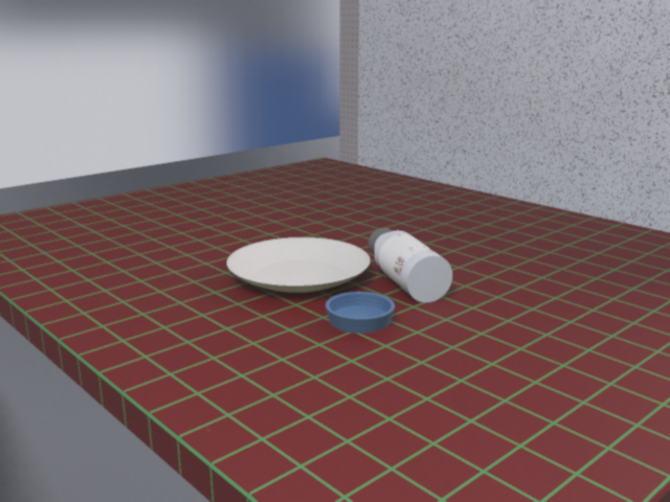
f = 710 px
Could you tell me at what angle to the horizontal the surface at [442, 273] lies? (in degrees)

about 90 deg

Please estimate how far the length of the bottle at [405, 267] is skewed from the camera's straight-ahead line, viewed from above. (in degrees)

about 18 deg

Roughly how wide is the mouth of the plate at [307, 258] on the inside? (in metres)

about 0.13 m

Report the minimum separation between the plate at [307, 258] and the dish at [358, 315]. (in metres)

about 0.02 m

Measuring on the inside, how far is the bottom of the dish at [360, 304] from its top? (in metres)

about 0.01 m

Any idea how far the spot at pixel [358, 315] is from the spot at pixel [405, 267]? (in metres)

about 0.07 m

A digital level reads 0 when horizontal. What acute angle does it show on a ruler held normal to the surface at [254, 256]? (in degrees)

about 58 deg

